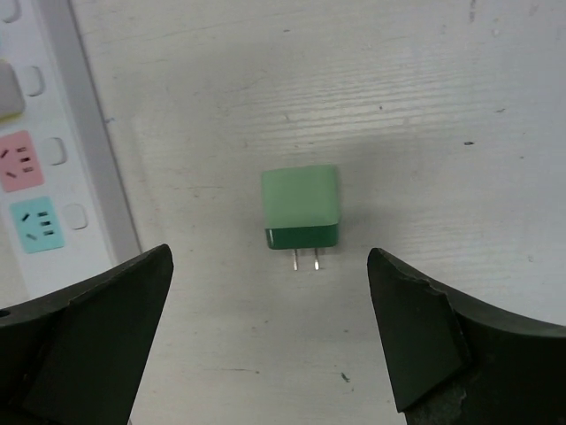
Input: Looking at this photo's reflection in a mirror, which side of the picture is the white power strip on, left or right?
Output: right
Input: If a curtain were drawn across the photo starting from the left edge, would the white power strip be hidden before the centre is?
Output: yes
